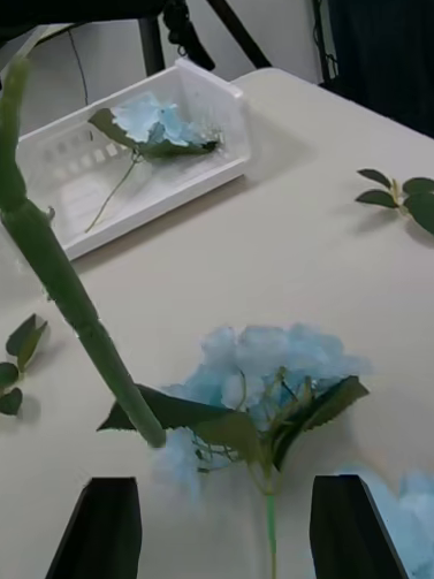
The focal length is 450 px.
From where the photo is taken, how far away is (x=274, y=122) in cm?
76.6

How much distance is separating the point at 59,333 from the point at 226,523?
30.5cm

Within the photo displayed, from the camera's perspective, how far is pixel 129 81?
2083 millimetres

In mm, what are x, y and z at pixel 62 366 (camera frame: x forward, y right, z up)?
(504, -171, -85)

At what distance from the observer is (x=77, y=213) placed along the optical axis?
2.374ft

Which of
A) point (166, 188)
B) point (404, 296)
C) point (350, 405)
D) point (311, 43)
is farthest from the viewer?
point (311, 43)

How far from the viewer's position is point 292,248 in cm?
53.1

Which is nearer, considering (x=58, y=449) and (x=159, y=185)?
(x=58, y=449)

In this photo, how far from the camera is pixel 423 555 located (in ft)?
0.725

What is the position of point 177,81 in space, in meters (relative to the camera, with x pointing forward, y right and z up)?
(0.771, -0.069, 0.365)

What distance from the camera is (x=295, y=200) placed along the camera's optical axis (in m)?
0.596

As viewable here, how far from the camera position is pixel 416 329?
1.344 feet

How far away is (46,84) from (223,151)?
5.335ft

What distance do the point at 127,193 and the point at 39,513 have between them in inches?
18.87

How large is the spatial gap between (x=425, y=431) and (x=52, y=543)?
306 mm

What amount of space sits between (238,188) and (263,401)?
15.88 inches

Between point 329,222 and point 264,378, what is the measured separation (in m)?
0.287

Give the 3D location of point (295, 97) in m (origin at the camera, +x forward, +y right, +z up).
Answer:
(0.816, 0.144, 0.355)

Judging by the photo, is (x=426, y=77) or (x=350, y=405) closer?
(x=350, y=405)

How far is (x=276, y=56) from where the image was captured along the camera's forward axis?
2.242 m

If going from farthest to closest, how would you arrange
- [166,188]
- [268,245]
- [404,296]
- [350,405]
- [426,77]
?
[426,77]
[166,188]
[268,245]
[404,296]
[350,405]

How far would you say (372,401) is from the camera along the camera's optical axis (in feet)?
1.231

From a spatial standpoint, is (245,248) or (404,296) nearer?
(404,296)
